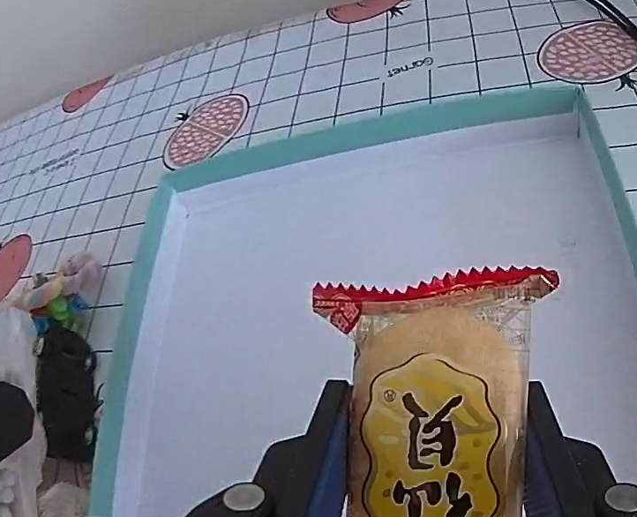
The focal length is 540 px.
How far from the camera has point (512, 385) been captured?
0.320 ft

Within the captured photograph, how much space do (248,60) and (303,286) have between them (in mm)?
227

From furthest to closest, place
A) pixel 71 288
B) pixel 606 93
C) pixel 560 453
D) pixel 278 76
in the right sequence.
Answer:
1. pixel 278 76
2. pixel 71 288
3. pixel 606 93
4. pixel 560 453

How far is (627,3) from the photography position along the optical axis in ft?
0.959

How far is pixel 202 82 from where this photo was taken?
0.411m

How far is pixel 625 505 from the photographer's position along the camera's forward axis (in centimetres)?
6.6

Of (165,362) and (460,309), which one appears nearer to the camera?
(460,309)

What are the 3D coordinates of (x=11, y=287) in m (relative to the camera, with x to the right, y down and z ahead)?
(-0.236, 0.021, 0.367)

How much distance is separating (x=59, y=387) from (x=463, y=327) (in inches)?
9.19

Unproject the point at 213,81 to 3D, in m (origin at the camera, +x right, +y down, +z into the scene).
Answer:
(-0.086, -0.136, 0.406)

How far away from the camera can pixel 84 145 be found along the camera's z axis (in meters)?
0.434

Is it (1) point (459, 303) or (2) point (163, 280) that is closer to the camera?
(1) point (459, 303)

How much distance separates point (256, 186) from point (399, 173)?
0.080 metres

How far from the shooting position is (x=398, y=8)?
0.369 m

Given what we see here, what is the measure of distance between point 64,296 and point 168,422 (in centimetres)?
10.1

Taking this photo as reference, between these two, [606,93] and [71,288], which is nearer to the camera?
[606,93]

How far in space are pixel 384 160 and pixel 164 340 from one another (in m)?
0.146

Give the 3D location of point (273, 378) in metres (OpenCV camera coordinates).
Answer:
(-0.020, 0.052, 0.235)

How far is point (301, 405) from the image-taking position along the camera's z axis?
0.223m

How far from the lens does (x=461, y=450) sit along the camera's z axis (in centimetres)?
9.4

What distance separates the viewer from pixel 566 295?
0.204m

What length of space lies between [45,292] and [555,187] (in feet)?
0.896

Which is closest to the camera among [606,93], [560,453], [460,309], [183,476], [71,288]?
[560,453]
